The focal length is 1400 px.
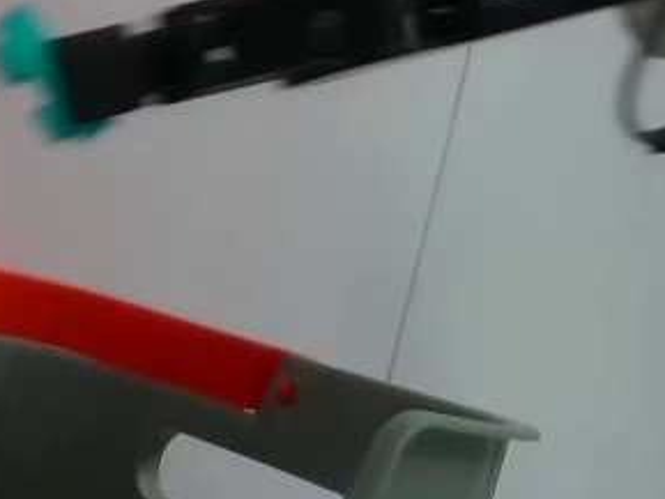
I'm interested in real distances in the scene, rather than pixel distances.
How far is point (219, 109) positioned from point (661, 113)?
1.015 feet

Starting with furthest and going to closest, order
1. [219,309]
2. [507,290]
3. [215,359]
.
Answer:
[507,290], [219,309], [215,359]

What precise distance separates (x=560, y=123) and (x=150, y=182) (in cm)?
25.4

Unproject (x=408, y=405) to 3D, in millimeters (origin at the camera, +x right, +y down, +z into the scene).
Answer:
(22, 46, 414)

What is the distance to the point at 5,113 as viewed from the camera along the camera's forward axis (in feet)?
1.74

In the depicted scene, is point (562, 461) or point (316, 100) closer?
point (316, 100)

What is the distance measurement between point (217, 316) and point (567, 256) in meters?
0.23

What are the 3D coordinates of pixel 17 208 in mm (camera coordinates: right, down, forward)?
(-116, -15, 539)

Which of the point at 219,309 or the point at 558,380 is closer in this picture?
the point at 219,309

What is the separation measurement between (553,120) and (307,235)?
0.565ft

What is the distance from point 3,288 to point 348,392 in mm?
154

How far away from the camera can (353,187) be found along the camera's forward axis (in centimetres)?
64.8

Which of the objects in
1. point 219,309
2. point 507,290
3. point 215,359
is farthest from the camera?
point 507,290

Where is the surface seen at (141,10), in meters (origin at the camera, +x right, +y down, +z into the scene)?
(-0.073, -0.092, 0.563)

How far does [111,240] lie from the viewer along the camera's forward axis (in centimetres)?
56.8

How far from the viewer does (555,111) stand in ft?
2.41

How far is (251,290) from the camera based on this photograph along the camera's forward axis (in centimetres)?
61.9

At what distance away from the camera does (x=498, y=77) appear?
70.0 cm

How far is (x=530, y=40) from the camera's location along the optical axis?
71.2cm

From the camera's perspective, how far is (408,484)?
1.069ft

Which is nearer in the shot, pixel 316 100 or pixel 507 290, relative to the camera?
pixel 316 100

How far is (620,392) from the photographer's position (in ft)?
2.67

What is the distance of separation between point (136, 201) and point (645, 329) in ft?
1.20
